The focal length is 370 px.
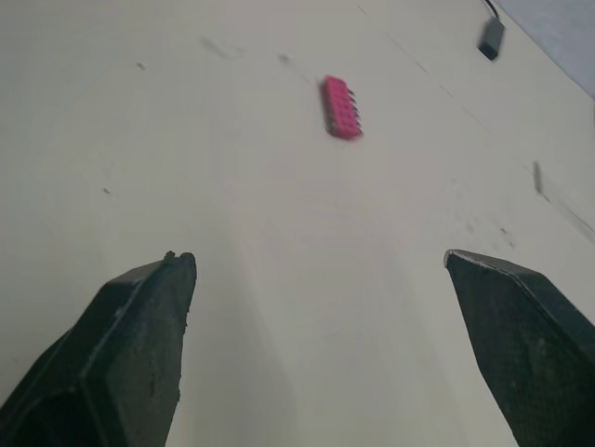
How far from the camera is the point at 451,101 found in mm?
339

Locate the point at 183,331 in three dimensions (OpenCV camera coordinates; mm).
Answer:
(-29, 27, 89)

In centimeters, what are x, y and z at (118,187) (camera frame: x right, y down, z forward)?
(-7.4, -1.4, 14.8)

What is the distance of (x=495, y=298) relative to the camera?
7.6 centimetres

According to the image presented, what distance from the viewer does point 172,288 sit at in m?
0.08

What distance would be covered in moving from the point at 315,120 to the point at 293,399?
160 millimetres

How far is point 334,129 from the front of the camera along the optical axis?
0.744ft

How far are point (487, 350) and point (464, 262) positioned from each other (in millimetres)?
21

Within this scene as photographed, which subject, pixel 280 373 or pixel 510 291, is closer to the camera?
pixel 510 291

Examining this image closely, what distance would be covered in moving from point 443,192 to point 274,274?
0.16 metres

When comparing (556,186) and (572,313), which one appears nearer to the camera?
(572,313)

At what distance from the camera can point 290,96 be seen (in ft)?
0.75

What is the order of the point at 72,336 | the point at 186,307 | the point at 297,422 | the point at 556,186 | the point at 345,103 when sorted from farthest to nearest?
the point at 556,186, the point at 345,103, the point at 297,422, the point at 186,307, the point at 72,336

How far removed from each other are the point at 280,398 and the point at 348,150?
15.1 cm

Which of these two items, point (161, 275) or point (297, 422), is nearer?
point (161, 275)

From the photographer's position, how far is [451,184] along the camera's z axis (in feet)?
0.90

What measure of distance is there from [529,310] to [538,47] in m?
0.68

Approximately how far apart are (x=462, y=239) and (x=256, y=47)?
0.19 metres

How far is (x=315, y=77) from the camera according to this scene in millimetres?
249

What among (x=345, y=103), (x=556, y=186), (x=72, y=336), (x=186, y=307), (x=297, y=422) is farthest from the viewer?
(x=556, y=186)

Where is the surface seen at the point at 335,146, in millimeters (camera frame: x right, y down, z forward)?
(22, -47, 227)

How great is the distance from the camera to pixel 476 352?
85mm

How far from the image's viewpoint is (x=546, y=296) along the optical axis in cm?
6.5
